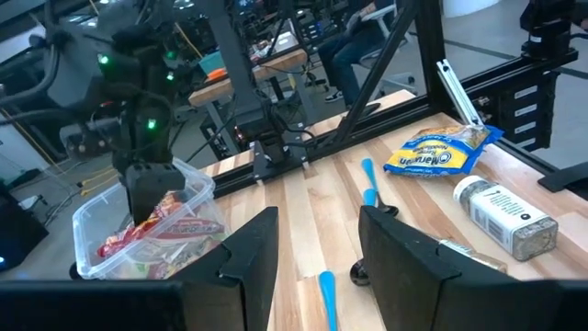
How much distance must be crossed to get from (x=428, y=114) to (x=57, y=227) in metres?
3.983

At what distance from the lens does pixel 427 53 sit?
0.572m

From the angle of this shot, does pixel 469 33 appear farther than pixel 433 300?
Yes

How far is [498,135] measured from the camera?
44.6 cm

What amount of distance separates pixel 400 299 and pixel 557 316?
4.2 cm

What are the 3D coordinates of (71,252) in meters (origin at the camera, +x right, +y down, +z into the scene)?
(-2.007, 0.749, 2.630)

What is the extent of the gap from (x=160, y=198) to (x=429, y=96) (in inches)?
21.76

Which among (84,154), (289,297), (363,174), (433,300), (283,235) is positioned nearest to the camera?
(433,300)

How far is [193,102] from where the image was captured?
6.294ft

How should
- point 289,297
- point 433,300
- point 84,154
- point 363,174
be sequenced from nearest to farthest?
point 433,300 < point 84,154 < point 289,297 < point 363,174

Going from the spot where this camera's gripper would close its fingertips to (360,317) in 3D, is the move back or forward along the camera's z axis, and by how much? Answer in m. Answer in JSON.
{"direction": "forward", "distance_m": 0.223}

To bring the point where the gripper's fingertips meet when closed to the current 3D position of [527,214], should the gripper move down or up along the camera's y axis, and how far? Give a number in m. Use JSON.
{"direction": "down", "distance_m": 0.030}

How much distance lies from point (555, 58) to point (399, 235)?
2.499 feet

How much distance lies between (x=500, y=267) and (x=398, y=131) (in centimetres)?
40.5

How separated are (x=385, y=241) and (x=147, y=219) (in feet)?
1.177

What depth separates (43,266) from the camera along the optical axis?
8.542 feet

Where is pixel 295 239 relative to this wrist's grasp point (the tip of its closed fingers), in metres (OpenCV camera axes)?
(-0.011, 0.095, 0.368)

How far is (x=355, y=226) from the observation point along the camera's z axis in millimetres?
452

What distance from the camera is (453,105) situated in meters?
0.597

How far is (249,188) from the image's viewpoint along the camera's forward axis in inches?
26.28

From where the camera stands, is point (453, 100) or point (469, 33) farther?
point (469, 33)

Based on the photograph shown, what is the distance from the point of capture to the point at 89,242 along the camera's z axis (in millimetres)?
419

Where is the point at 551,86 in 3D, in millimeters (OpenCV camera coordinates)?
(534, -170, 615)

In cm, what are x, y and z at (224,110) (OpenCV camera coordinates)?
(-47.5, -38.4, 198.5)

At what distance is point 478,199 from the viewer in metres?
0.356

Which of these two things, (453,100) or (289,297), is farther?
(453,100)

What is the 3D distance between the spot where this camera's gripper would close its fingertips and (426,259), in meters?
0.048
